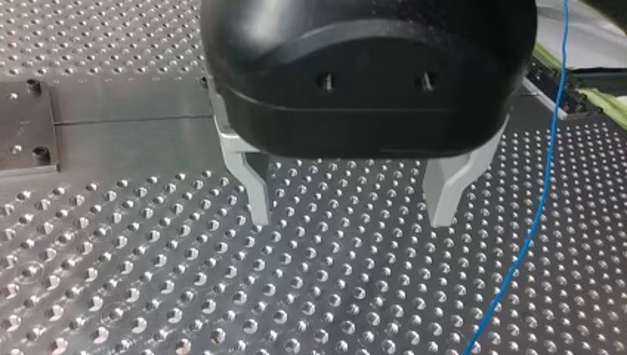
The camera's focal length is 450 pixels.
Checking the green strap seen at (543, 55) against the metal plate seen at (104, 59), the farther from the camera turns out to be the green strap.
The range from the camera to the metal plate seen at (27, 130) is 326 millimeters.
